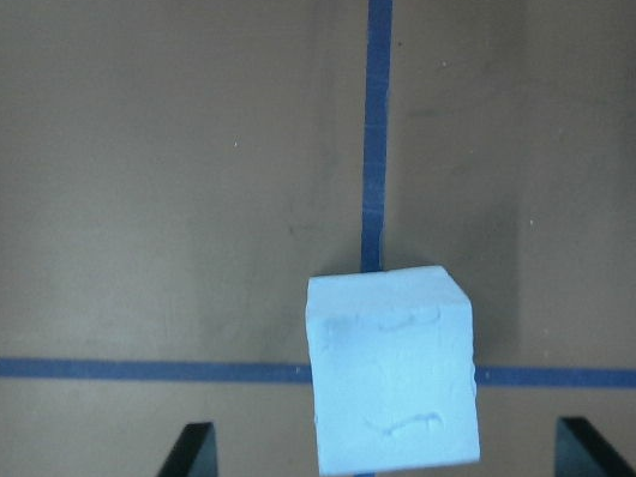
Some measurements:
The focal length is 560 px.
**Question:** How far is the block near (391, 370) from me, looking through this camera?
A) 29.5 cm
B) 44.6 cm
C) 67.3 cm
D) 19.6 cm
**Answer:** D)

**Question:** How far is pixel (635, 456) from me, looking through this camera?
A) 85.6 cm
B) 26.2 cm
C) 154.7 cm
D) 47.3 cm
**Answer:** B)

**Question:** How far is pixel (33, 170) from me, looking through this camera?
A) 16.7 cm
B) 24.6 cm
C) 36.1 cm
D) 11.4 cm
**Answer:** B)

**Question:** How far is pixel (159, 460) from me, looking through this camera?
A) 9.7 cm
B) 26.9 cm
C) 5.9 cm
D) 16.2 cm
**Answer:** B)

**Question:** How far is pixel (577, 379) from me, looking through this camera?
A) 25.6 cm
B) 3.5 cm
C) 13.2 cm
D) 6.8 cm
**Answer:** A)

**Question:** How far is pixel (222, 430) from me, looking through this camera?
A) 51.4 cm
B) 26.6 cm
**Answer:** B)

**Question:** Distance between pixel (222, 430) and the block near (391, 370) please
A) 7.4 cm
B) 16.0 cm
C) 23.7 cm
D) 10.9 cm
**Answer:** D)

